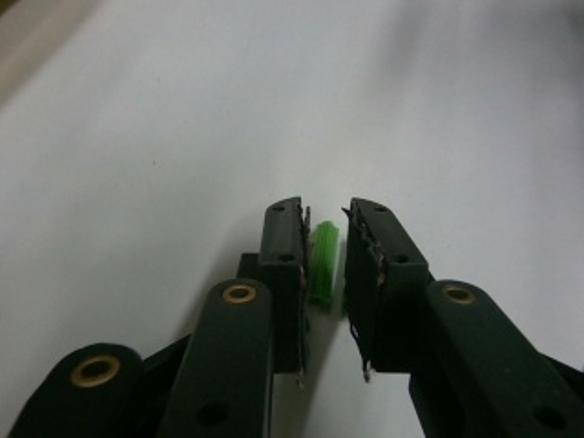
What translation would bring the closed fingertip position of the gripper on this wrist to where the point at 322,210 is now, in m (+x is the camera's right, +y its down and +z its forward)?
(0.001, -0.009, 0.014)

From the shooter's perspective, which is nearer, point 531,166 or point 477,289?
point 477,289

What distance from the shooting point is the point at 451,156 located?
14.9 centimetres

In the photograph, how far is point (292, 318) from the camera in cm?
7.4

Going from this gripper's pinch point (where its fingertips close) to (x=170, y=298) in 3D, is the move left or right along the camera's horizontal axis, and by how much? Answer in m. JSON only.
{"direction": "left", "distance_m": 0.041}

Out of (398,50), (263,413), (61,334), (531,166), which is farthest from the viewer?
(398,50)

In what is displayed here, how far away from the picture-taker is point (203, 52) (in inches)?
6.02

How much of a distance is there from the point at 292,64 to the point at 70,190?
95mm

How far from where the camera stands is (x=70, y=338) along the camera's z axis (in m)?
0.096

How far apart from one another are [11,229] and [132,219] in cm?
3.1

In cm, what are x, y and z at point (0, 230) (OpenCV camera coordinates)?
(-7.9, 0.3, 10.6)

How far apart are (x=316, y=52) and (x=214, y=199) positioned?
8.4 cm

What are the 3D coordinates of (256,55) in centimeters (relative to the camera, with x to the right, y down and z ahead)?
(-1.4, -6.5, 15.7)

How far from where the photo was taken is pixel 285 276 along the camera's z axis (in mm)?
73

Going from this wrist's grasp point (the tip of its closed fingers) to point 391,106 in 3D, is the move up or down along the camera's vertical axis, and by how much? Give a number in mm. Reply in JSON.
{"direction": "up", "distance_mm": 51}

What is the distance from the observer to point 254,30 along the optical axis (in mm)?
165

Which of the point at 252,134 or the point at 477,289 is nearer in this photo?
the point at 477,289

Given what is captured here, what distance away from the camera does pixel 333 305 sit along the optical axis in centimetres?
11.1

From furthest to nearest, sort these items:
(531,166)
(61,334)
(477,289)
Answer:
(531,166) → (61,334) → (477,289)

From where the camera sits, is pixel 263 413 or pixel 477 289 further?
pixel 477 289

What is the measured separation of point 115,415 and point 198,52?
0.137 metres

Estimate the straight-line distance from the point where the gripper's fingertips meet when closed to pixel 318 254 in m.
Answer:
0.010

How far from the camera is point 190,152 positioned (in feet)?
0.423

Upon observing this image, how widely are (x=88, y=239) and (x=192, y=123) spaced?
5.2 cm

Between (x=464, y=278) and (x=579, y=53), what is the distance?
0.509 feet

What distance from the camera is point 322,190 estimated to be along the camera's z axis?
5.14 inches

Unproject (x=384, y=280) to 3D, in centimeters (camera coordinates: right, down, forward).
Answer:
(1.7, 1.1, 7.3)
